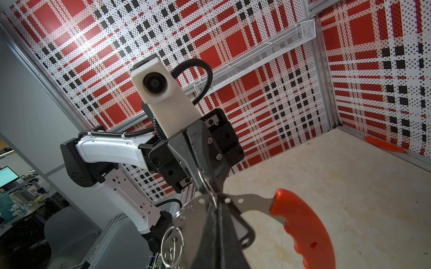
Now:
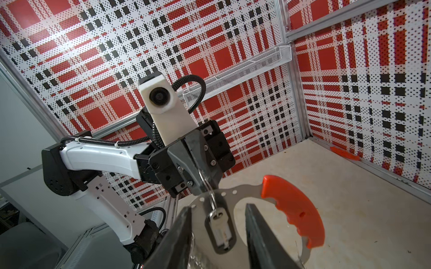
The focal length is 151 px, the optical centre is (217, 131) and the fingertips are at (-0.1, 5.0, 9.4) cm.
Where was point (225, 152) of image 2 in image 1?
[233, 144]
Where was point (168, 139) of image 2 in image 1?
[170, 131]
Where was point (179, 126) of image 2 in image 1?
[181, 116]
